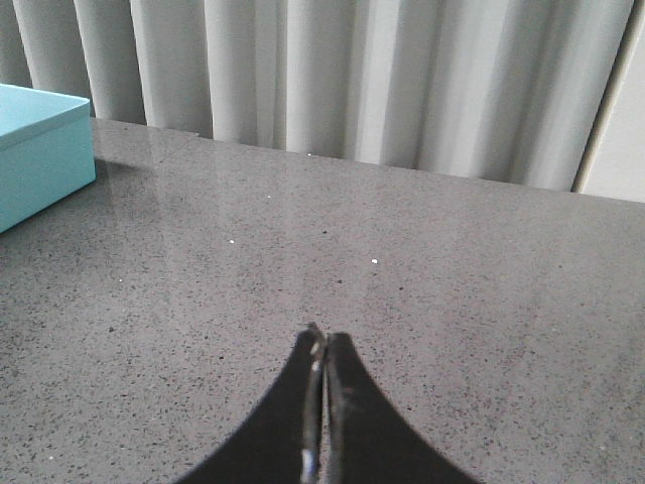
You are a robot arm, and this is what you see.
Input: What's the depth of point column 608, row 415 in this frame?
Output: Maybe 35.8cm.
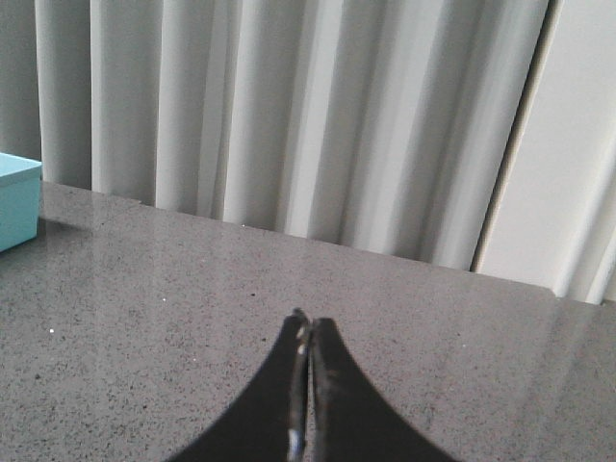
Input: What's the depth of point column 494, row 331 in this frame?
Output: Maybe 58.1cm.
